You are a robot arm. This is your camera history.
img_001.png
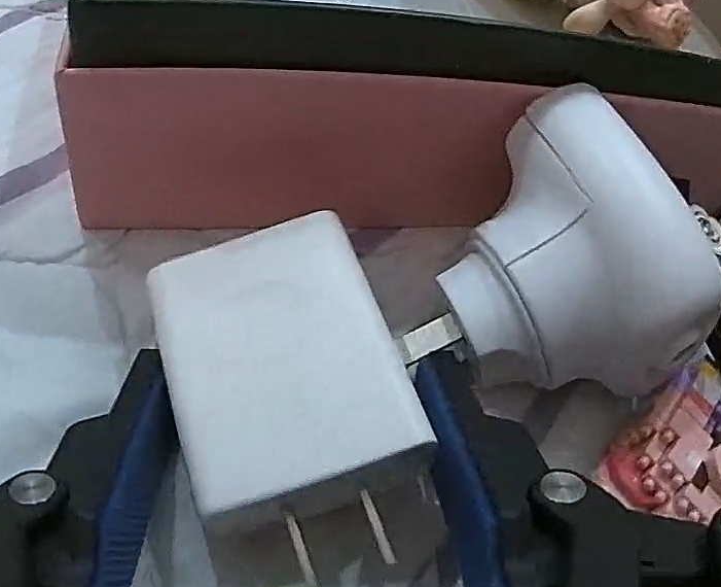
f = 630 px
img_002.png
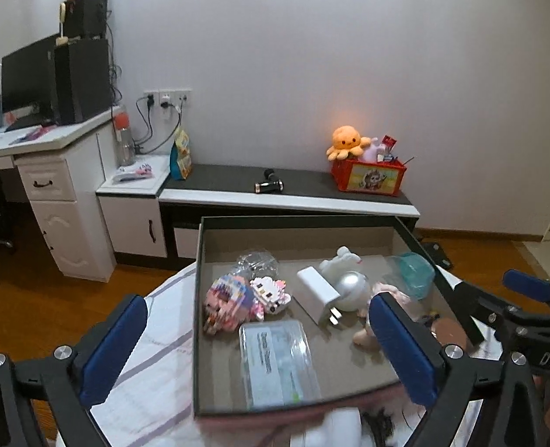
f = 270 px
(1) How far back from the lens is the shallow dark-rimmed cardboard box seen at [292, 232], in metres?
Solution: 0.358 m.
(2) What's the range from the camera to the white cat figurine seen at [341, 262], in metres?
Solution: 0.292 m.
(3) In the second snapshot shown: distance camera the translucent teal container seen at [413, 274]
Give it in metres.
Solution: 0.293 m.
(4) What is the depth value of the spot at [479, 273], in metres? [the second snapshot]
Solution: 1.436 m.
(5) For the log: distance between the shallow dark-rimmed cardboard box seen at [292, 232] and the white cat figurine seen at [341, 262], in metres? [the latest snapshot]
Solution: 0.089 m.
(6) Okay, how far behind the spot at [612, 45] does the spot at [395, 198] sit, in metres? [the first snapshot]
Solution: 0.025 m.
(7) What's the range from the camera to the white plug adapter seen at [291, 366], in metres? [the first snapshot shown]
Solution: 0.104 m.
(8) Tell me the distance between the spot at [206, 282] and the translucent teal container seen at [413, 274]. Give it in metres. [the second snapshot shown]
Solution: 0.249 m.
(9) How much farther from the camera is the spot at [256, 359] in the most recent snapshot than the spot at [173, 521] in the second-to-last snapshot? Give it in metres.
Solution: 0.098 m.
